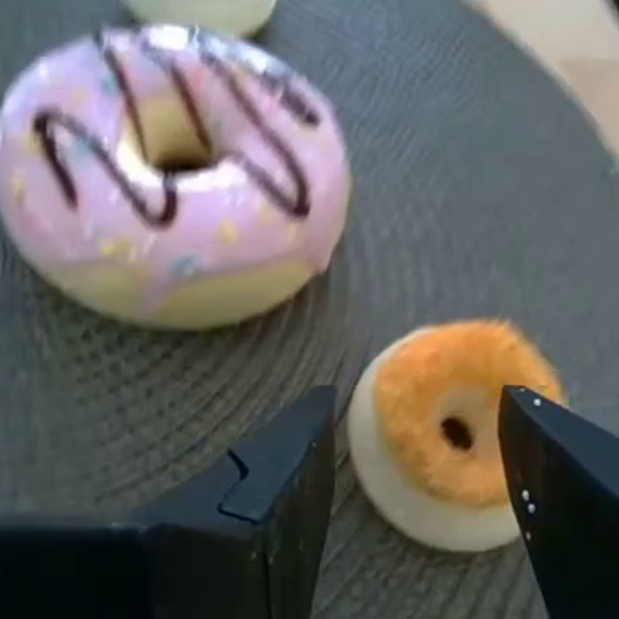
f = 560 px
If I draw an arrow from the gripper to the sprinkled donut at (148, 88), does it point right or left? left
If the wrist camera were remounted upside down, on which side of the gripper would the sprinkled donut show up in its photos, left or right? right
